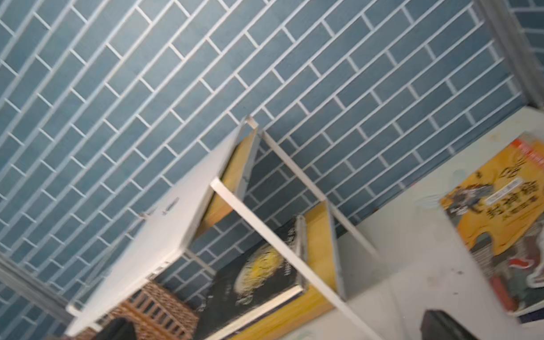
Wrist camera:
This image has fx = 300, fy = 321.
For this image, determine the depth of the surface at [1, 20]. In centimetres, please.
55.9 centimetres.
Between the surface at [248, 61] and the surface at [166, 252], what's the distance? In centimetres, please.
40.8 centimetres.
Find which of the surface at [317, 304] and the surface at [169, 282] lies farther from the camera.
The surface at [169, 282].
The surface at [493, 242] — depth? In centimetres, please.
43.8 centimetres.
What is the depth value of the surface at [279, 300]? In centimetres, please.
42.2 centimetres.
Depth-wise, which is further back, the surface at [248, 61] or the surface at [166, 252]?
The surface at [248, 61].
What's the 3D distance the surface at [1, 20] to the surface at [493, 242]? In centimetres, please.
92.2 centimetres.
Report the point-to-point distance between the surface at [317, 304] and the surface at [279, 300]. In centimetres, please.
6.2 centimetres.
